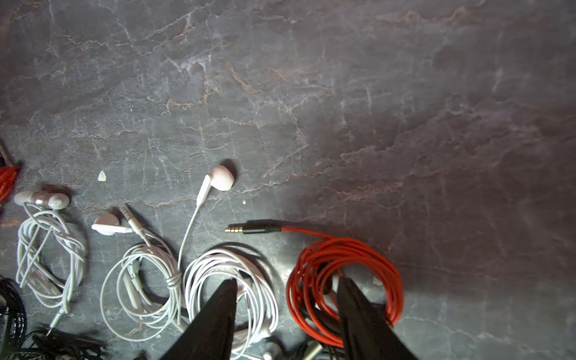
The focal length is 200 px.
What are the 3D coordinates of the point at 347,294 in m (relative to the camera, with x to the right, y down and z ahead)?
(0.026, 0.046, 0.084)

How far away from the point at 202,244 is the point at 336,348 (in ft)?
0.354

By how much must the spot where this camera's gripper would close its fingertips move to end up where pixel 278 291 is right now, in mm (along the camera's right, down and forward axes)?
(-4, 22, 42)

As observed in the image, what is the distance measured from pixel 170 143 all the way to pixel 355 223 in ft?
0.461

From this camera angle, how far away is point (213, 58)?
141mm

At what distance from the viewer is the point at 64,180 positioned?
0.177 meters

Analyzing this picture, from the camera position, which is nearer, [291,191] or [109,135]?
[291,191]

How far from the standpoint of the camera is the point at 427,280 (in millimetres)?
116

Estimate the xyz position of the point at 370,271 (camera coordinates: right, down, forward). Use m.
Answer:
(0.053, 0.054, 0.123)

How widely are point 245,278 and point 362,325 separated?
0.088 metres

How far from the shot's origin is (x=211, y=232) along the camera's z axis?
0.147 m

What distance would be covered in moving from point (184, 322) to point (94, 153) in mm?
146

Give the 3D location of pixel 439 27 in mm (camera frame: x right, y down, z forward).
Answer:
(85, -75, 110)

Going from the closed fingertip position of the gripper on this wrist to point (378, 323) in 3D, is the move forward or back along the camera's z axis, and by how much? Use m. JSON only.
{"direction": "back", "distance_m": 0.027}

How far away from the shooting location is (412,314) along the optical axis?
0.390 ft

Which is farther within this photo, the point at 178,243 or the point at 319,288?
the point at 178,243

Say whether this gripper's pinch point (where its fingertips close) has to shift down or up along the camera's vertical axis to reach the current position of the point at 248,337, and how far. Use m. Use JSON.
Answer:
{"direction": "down", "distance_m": 0.044}

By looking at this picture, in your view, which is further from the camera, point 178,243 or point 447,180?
point 178,243

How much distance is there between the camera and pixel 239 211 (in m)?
0.141

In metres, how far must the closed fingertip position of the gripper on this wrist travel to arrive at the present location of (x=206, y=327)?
0.039

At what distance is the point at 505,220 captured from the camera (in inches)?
4.21

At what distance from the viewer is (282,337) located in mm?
138

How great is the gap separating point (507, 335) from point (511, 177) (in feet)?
0.260

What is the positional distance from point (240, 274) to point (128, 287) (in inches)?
3.69

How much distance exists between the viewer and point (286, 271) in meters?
0.135
